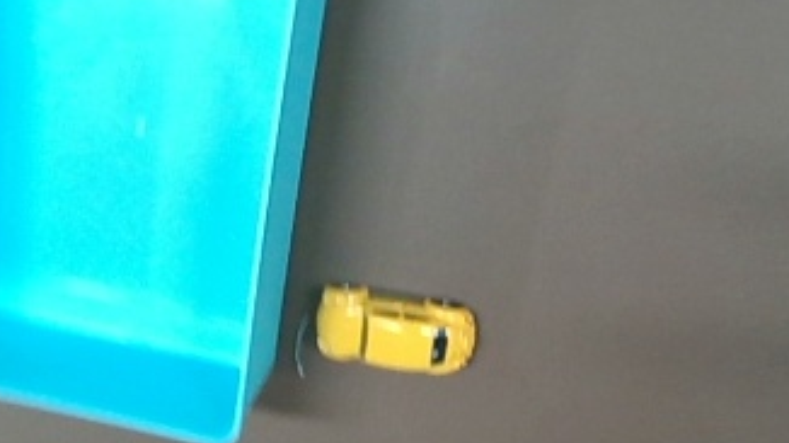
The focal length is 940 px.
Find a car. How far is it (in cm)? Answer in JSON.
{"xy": [398, 332], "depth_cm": 60.7}
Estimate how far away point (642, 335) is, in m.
0.624
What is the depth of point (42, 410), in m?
0.681
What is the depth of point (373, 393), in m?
0.655
